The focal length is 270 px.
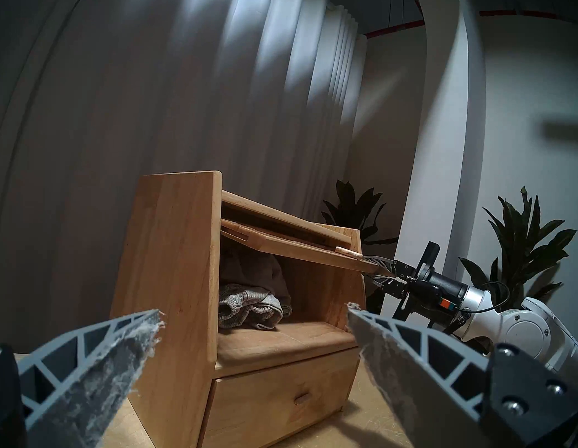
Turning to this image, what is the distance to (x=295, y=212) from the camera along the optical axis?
1.683m

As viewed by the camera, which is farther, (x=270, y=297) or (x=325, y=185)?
(x=325, y=185)

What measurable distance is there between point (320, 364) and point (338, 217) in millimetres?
1386

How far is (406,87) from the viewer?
200.6 cm

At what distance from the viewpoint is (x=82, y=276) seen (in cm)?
84.0

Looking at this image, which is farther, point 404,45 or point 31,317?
point 404,45

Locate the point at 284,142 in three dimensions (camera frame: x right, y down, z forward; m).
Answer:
(-0.017, -0.477, 1.572)

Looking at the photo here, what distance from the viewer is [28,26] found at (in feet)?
1.992

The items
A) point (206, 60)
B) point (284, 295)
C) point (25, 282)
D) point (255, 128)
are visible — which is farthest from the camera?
point (255, 128)

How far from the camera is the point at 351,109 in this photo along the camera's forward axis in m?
2.110

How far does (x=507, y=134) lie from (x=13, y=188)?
93.07 inches

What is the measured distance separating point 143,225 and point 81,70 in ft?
2.588

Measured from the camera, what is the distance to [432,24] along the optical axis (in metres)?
1.267

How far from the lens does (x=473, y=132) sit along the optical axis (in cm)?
127.1

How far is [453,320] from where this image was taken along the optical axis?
0.346 meters

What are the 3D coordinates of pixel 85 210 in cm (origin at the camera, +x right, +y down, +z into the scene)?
(-71.4, -5.3, 84.1)

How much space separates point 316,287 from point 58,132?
3.162 feet

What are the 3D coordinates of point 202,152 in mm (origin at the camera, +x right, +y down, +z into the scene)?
(-394, -335, 1206)

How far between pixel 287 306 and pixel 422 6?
5.564 ft

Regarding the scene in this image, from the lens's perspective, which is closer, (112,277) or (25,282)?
(25,282)

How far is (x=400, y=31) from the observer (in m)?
2.122

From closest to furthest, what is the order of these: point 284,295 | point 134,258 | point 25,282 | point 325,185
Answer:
point 134,258
point 284,295
point 25,282
point 325,185

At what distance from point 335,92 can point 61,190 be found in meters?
1.777
